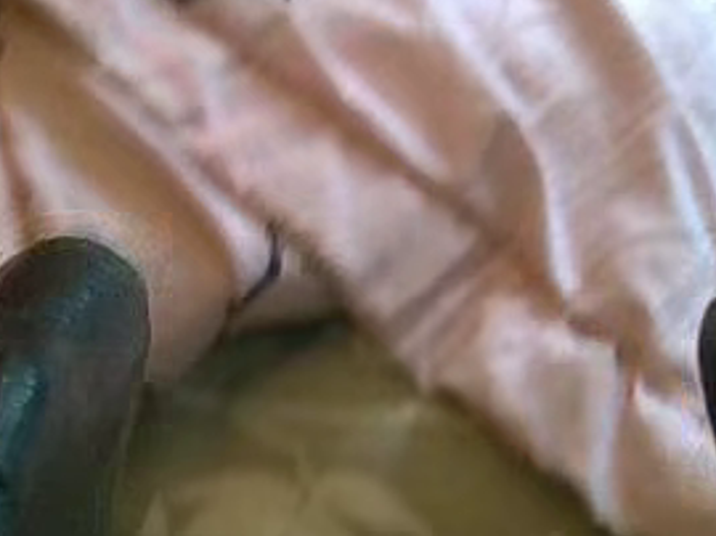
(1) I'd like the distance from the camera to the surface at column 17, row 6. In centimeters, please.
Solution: The camera is 36.2 cm from the surface at column 17, row 6.
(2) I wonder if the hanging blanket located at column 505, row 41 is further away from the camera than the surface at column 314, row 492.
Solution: yes
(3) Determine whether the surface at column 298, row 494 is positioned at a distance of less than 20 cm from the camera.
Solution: no
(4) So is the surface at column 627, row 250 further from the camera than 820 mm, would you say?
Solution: no
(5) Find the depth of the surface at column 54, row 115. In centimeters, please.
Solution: About 34.7 cm.
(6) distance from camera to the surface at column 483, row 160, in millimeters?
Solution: It's 371 mm away.
